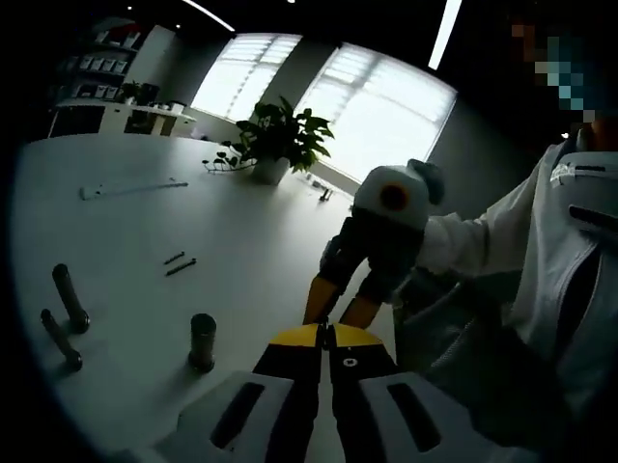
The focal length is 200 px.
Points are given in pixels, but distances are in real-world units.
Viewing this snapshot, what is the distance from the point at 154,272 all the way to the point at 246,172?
0.71 metres

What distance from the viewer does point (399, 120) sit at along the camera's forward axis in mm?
2021

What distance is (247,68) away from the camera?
2364 mm

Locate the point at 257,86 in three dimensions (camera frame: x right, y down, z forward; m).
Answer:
(-0.992, -2.287, 2.398)

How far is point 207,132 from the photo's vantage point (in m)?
2.77

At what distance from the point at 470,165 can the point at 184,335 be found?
2.71m

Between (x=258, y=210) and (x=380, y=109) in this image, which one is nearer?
(x=258, y=210)

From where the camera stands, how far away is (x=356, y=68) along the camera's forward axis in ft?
6.45

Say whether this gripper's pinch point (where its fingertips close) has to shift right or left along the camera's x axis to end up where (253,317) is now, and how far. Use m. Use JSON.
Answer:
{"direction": "left", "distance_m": 0.086}

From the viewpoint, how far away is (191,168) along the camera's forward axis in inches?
21.04

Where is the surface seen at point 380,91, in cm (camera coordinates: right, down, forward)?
(72.0, -177.7, 197.8)

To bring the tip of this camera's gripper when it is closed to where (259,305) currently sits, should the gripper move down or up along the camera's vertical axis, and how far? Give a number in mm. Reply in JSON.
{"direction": "down", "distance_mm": 31}

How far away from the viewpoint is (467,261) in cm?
25.8

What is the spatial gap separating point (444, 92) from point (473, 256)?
2681 millimetres

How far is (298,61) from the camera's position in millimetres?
2081

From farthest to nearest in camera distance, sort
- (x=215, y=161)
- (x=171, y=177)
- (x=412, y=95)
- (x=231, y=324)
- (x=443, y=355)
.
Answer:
(x=412, y=95) > (x=215, y=161) > (x=171, y=177) > (x=443, y=355) > (x=231, y=324)

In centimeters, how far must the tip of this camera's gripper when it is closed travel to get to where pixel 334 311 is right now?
20.3

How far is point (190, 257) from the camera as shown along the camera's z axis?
0.812ft

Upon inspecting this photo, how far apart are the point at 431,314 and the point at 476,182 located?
7.892 ft

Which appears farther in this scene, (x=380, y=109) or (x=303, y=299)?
(x=380, y=109)

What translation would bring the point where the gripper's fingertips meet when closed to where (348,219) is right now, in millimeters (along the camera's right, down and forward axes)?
(23, -75, 94)

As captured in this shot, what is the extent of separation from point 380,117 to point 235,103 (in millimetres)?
2259

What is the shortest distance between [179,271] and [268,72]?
3.33 meters

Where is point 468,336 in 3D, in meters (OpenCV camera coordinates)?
(0.226, 0.155, 0.227)

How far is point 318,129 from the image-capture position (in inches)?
29.78

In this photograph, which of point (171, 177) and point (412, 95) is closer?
point (171, 177)

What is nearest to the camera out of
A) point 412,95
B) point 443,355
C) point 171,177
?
point 443,355
